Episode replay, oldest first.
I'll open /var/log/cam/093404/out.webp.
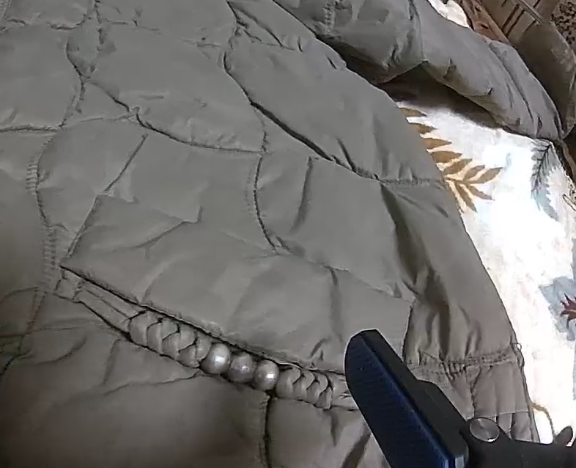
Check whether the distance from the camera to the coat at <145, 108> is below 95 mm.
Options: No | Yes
No
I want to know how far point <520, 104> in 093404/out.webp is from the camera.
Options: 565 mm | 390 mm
390 mm
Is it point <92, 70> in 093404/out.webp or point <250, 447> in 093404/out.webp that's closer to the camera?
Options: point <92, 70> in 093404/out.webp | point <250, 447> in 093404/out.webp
point <250, 447> in 093404/out.webp
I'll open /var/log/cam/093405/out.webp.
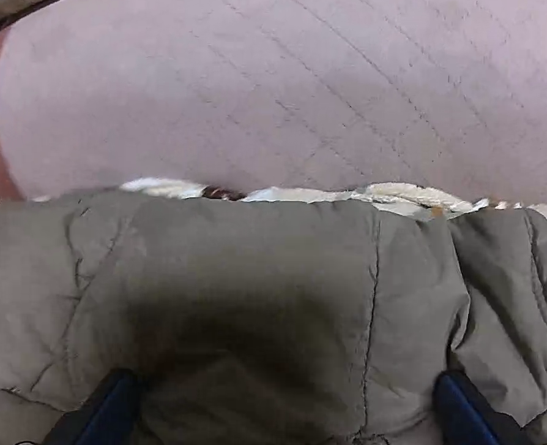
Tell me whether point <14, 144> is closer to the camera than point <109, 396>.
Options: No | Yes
No
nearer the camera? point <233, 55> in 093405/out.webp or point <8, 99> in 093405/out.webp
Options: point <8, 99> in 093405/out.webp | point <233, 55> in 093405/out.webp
point <233, 55> in 093405/out.webp
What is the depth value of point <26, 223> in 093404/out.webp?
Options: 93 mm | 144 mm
144 mm
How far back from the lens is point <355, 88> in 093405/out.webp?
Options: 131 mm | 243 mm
243 mm
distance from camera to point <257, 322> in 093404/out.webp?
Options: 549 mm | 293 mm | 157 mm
157 mm
